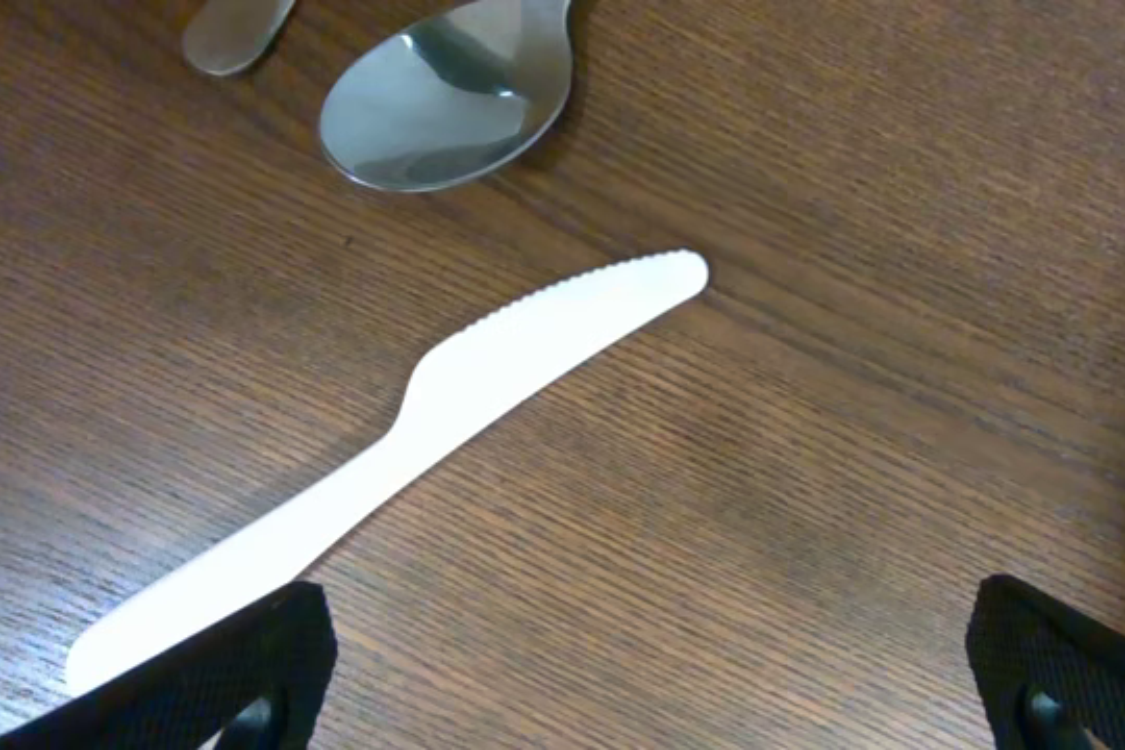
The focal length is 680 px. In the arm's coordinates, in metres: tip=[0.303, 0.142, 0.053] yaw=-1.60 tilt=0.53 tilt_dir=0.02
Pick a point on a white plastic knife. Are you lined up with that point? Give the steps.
White plastic knife: at (517, 351)
Going straight down, the gripper lands at: (659, 539)
Error right in the picture ~ -0.033 m
Error up in the picture ~ 0.044 m
Picture right, in the arm's axes = (cos(yaw), sin(yaw)) = (cos(-1.60), sin(-1.60)) = (-0.029, -1.000)
Picture up, in the arm's axes = (-sin(yaw), cos(yaw)) = (1.000, -0.029)
Move = error right * picture right + error up * picture up = -0.033 * (-0.029, -1.000) + 0.044 * (1.000, -0.029) = (0.045, 0.032) m
Target = tip + move = (0.303, 0.142) + (0.045, 0.032) = (0.348, 0.174) m
Length of the move = sqrt(0.045**2 + 0.032**2) = 0.055 m
Lined up (within 0.02 m)? 0.055 >= 0.02, so no
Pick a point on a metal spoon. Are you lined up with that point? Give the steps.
Metal spoon: at (448, 101)
Going straight down, the gripper lands at: (659, 539)
Error right in the picture ~ -0.051 m
Error up in the picture ~ 0.104 m
Picture right, in the arm's axes = (cos(yaw), sin(yaw)) = (cos(-1.60), sin(-1.60)) = (-0.029, -1.000)
Picture up, in the arm's axes = (-sin(yaw), cos(yaw)) = (1.000, -0.029)
Move = error right * picture right + error up * picture up = -0.051 * (-0.029, -1.000) + 0.104 * (1.000, -0.029) = (0.105, 0.048) m
Target = tip + move = (0.303, 0.142) + (0.105, 0.048) = (0.408, 0.190) m
Length of the move = sqrt(0.105**2 + 0.048**2) = 0.115 m
Lined up (within 0.02 m)? 0.115 >= 0.02, so no
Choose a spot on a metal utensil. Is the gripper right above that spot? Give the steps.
Metal utensil: at (230, 32)
Going straight down, the gripper lands at: (659, 539)
Error right in the picture ~ -0.108 m
Error up in the picture ~ 0.123 m
Picture right, in the arm's axes = (cos(yaw), sin(yaw)) = (cos(-1.60), sin(-1.60)) = (-0.029, -1.000)
Picture up, in the arm's axes = (-sin(yaw), cos(yaw)) = (1.000, -0.029)
Move = error right * picture right + error up * picture up = -0.108 * (-0.029, -1.000) + 0.123 * (1.000, -0.029) = (0.126, 0.104) m
Target = tip + move = (0.303, 0.142) + (0.126, 0.104) = (0.429, 0.246) m
Length of the move = sqrt(0.126**2 + 0.104**2) = 0.163 m
Lined up (within 0.02 m)? 0.163 >= 0.02, so no
